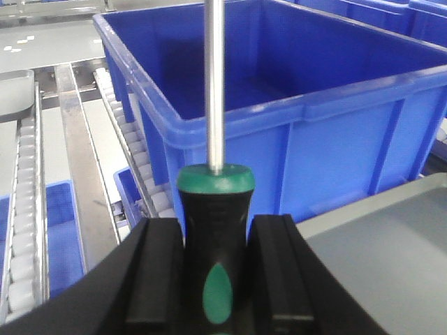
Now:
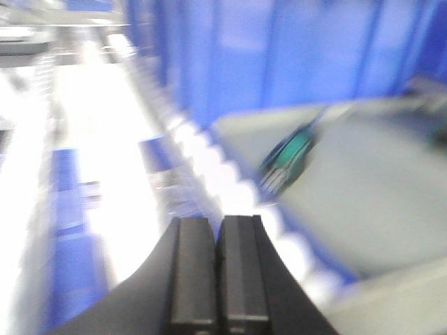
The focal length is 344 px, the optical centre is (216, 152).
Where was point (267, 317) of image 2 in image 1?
on the gripper
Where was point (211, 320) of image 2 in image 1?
moved
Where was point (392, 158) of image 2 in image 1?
[406, 306]
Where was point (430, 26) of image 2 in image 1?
[437, 114]
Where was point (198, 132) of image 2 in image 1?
hidden
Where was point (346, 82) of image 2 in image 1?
[349, 183]
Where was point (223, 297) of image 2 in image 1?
on the gripper
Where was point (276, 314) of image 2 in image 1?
on the gripper
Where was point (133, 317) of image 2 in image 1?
on the gripper
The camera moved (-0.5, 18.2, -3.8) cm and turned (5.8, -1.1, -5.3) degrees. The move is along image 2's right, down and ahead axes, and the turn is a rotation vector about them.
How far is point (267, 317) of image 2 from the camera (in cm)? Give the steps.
Same point in image 1: it moves with the camera, so can't triangulate
Depth ≈ 6.8 cm
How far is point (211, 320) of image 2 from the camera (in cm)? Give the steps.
Same point in image 1: it moved, so can't triangulate
Depth ≈ 7.0 cm
